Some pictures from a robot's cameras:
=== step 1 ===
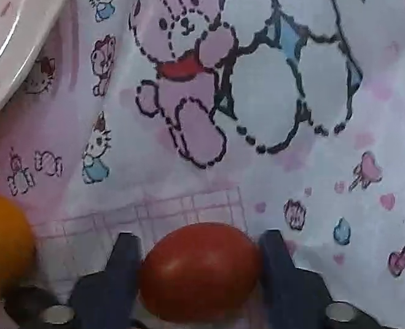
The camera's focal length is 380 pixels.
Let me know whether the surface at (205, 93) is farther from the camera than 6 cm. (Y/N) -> Y
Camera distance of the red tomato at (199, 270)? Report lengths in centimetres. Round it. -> Approximately 10 cm
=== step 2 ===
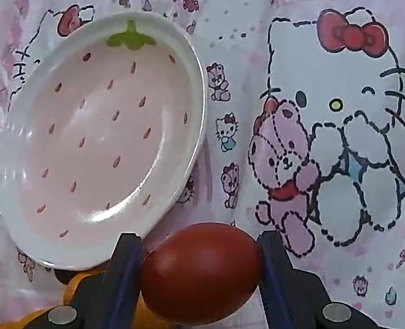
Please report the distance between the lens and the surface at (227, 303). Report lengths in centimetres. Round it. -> Approximately 10 cm
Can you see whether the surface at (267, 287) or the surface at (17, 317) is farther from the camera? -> The surface at (17, 317)
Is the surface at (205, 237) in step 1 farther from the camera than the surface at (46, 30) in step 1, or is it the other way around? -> The surface at (46, 30) in step 1
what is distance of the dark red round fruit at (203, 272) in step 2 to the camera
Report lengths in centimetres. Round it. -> Approximately 10 cm
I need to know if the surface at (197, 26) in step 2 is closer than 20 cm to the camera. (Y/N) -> N
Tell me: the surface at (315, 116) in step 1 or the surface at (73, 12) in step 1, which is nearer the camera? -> The surface at (315, 116) in step 1
